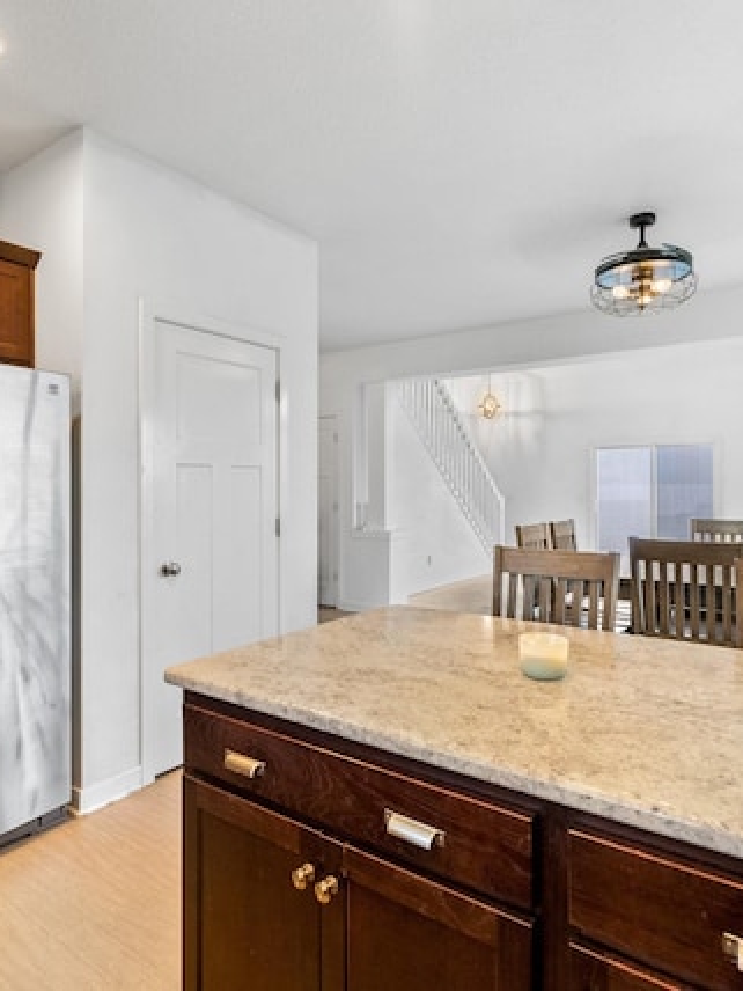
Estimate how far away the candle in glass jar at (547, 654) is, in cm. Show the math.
Edges: (518, 656), (569, 656)
Real size ~ 10.4 cm
Apparent size = 569 - 518 = 51 px
Focal length ~ 640 px
Distance from the camera = focal length * real size / apparent size = 640 * 10.4 / 51 = 130.5 cm
